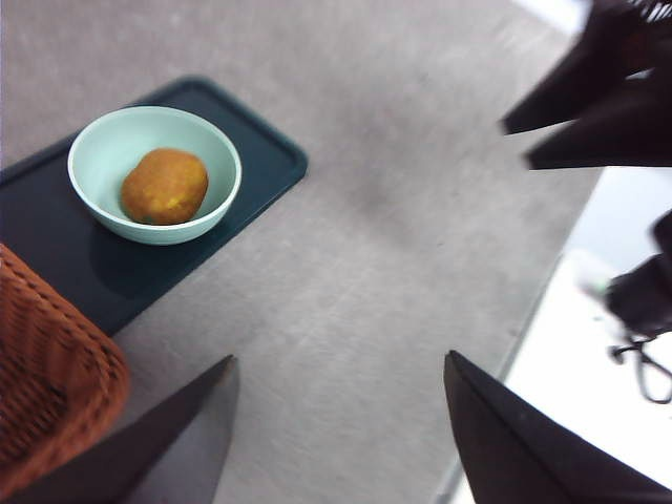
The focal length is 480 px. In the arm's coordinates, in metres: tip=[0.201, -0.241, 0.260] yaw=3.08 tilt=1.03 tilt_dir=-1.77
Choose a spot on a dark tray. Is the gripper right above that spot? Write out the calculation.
Dark tray: pixel (110, 275)
Going straight down, the gripper lands: below the picture
Error right in the picture: about -0.134 m
Error up in the picture: about 0.156 m
Picture right, in the arm's axes = (cos(yaw), sin(yaw)) = (cos(3.08), sin(3.08)) = (-0.998, 0.062)
Picture up, in the arm's axes = (-sin(yaw), cos(yaw)) = (-0.062, -0.998)
Move = error right * picture right + error up * picture up = -0.134 * (-0.998, 0.062) + 0.156 * (-0.062, -0.998) = (0.124, -0.164) m
Target = tip + move = (0.201, -0.241) + (0.124, -0.164) = (0.325, -0.405) m
Distance to move = sqrt(0.124^2 + (-0.164)^2) = 0.206 m
Lined up (within 0.02 m)? 0.206 >= 0.02, so no
